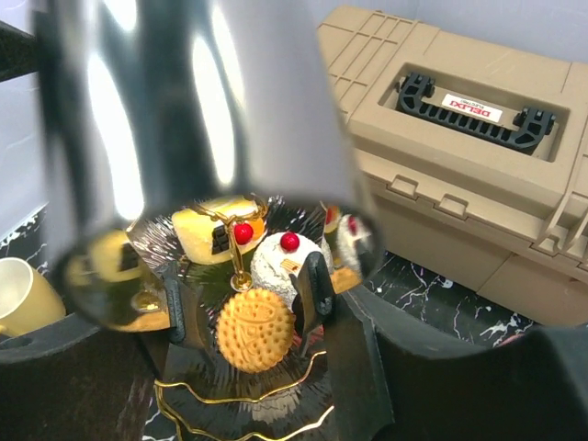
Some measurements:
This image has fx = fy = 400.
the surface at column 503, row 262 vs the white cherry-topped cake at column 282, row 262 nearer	the white cherry-topped cake at column 282, row 262
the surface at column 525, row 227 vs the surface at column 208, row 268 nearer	the surface at column 208, row 268
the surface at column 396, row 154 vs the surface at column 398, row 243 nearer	the surface at column 396, row 154
